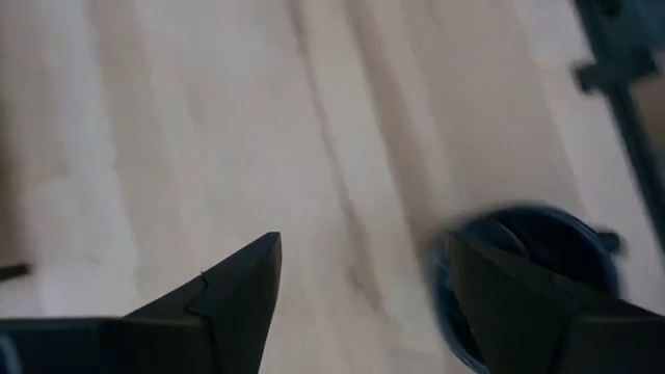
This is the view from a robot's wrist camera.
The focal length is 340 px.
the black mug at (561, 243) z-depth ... 20.4cm
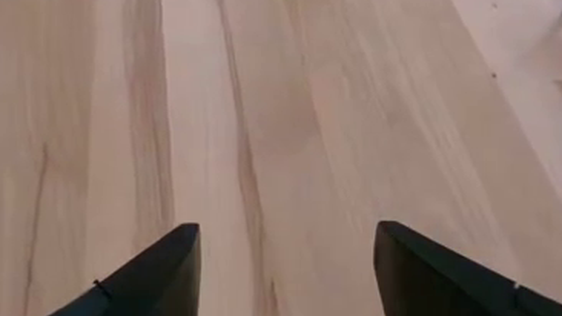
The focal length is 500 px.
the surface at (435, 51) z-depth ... 37.5cm
